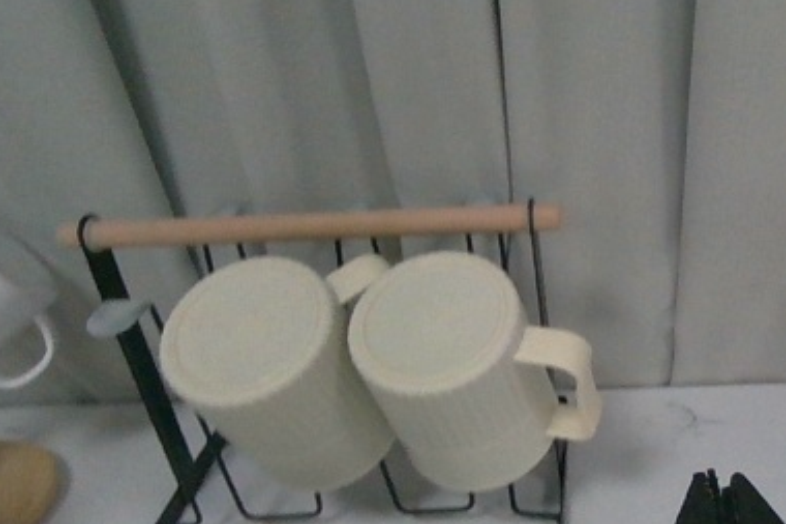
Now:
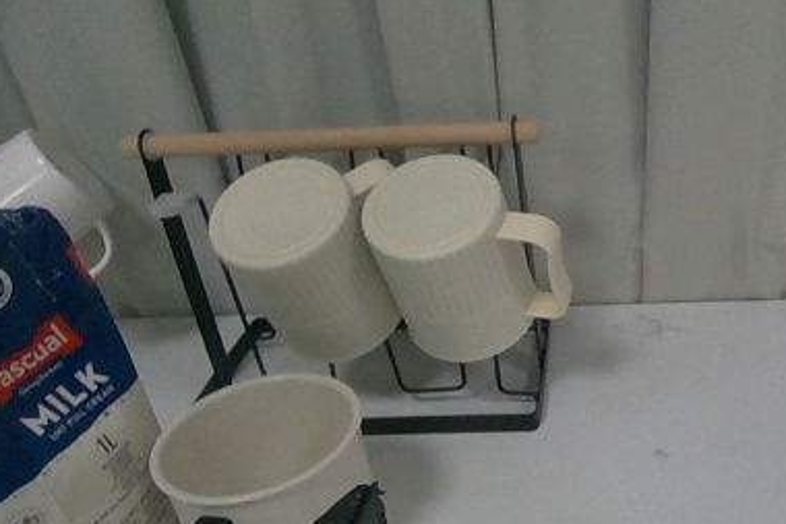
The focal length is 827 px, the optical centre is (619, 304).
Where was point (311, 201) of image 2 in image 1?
[286, 317]
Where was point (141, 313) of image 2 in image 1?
[99, 399]
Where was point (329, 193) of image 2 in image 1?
[309, 305]
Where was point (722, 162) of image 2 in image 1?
[771, 237]
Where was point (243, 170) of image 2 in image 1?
[208, 262]
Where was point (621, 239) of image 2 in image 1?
[651, 320]
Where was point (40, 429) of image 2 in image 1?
out of view
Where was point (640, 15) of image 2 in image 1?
[679, 71]
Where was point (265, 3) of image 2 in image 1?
[231, 61]
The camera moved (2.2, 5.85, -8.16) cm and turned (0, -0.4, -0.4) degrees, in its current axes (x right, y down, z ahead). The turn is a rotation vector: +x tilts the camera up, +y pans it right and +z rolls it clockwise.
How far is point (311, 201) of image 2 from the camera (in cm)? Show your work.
In image 1: (286, 317)
Lens distortion: small
With the camera's turn undone = (286, 317) rotated by (0, 0.4, 0.4) degrees = (293, 315)
Shift in y = 315 - 201 = 114 px
Pixels from centre = 315 - 304 = 11 px
Depth = (focal length * move down - pixels from centre * move ahead) / shift = (827 * 5.85 - 11 * (-8.16)) / 114 = (4837.95 - (-89.76)) / 114 = 4927.71 / 114 = 43.2 cm
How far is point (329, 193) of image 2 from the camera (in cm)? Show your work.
In image 1: (309, 305)
Lens distortion: small
With the camera's turn undone = (309, 305) rotated by (0, 0.4, 0.4) degrees = (316, 303)
Shift in y = 303 - 193 = 110 px
Pixels from centre = 303 - 304 = -1 px
Depth = (focal length * move down - pixels from centre * move ahead) / shift = (827 * 5.85 - (-1) * (-8.16)) / 110 = (4837.95 - 8.16) / 110 = 4829.79 / 110 = 43.9 cm
